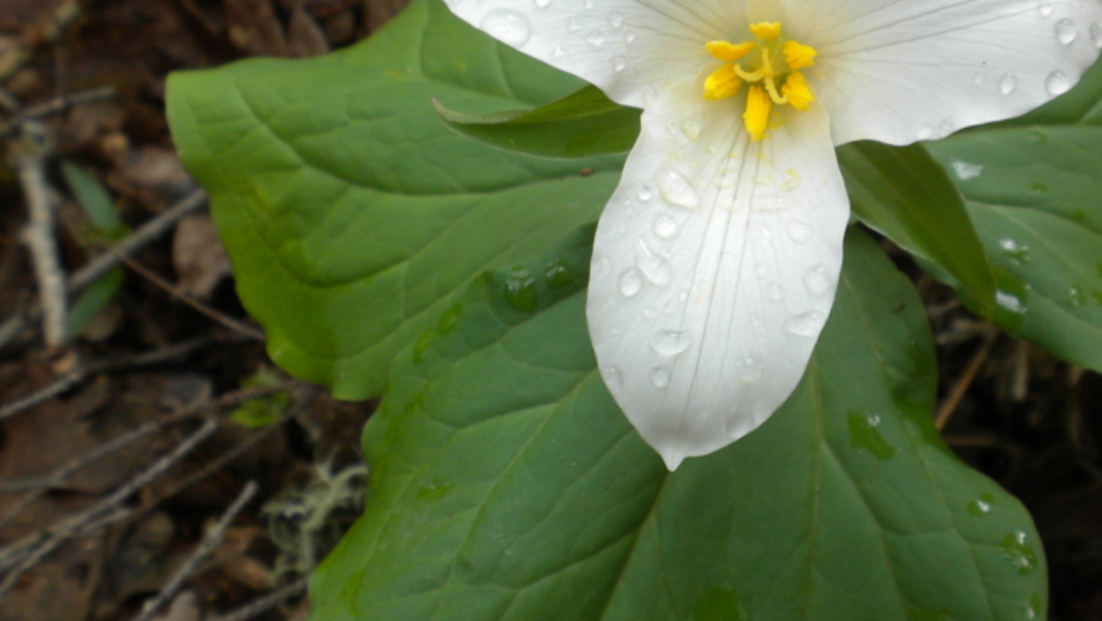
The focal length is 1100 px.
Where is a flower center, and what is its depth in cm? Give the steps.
Position in the image: (760, 74)
Edge pixels: (708, 76), (814, 62)
Apparent span = sqrt((814 - 708)**2 + (76 - 62)**2) = 107 px
Physical span ~ 1.6 cm
Distance from the camera = focal length * physical span / apparent span = 1100 * 1.6 / 107 = 16.4 cm
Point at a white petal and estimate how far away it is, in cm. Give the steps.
Position in the image: (717, 271)
Edge pixels: (671, 465), (740, 101)
Apparent span = sqrt((740 - 671)**2 + (465 - 101)**2) = 370 px
Physical span ~ 5.1 cm
Distance from the camera = focal length * physical span / apparent span = 1100 * 5.1 / 370 = 15.2 cm
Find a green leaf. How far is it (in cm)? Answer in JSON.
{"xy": [660, 603], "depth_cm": 17.9}
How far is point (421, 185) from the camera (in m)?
0.201
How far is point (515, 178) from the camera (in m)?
0.202
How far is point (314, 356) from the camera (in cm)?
20.1
